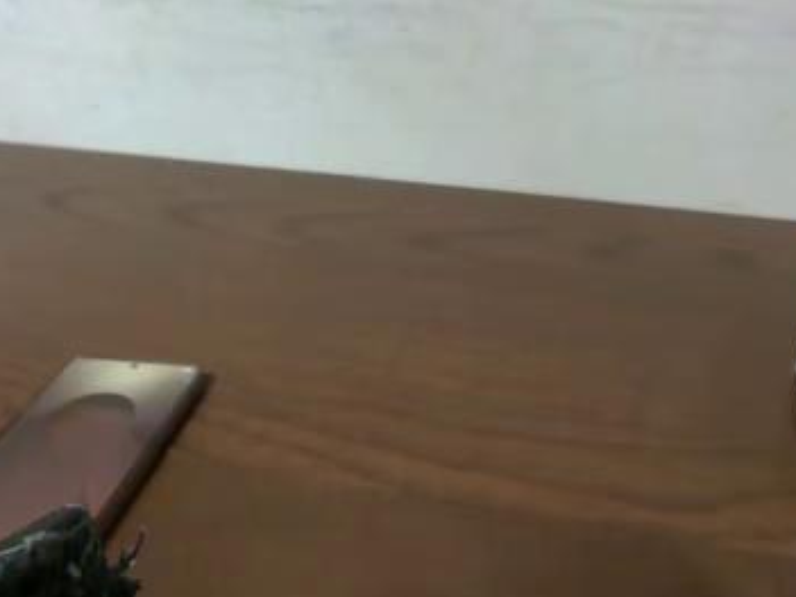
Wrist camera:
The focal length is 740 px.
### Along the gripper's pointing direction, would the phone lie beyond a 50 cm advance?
No.

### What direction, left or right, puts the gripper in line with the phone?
left

